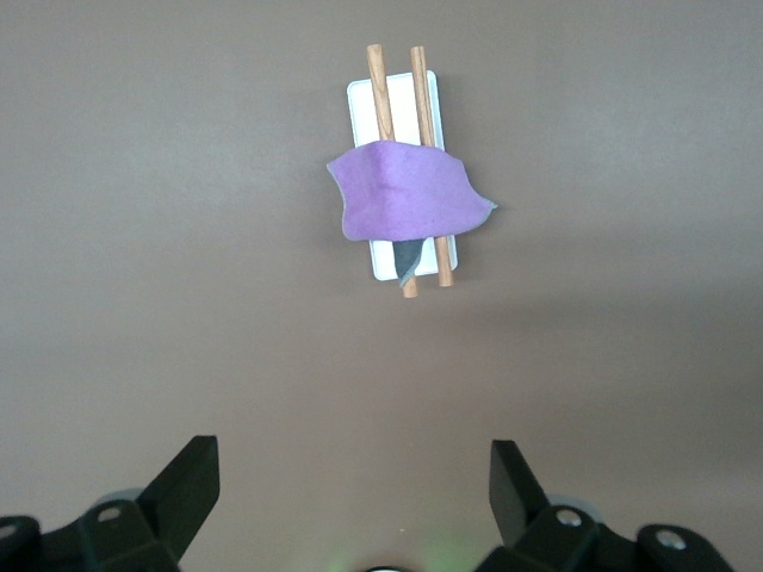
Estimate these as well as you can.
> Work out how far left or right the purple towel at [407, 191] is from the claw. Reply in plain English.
Looks like 0.031 m right.
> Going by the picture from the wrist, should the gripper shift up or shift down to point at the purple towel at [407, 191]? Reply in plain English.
Up, as the camera sees it.
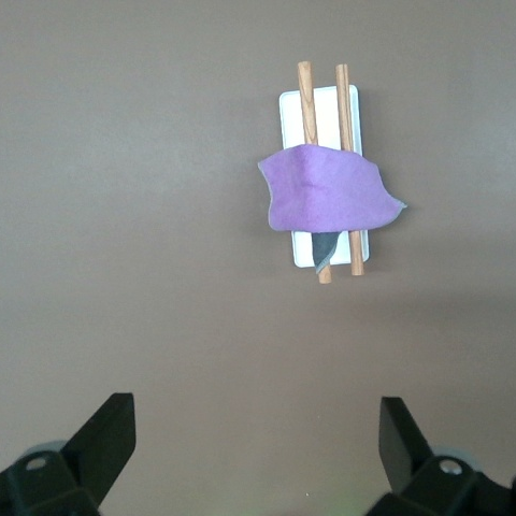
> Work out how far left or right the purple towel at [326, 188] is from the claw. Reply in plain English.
Looks like 0.054 m right.
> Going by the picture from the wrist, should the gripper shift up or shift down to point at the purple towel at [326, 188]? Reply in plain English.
Up, as the camera sees it.
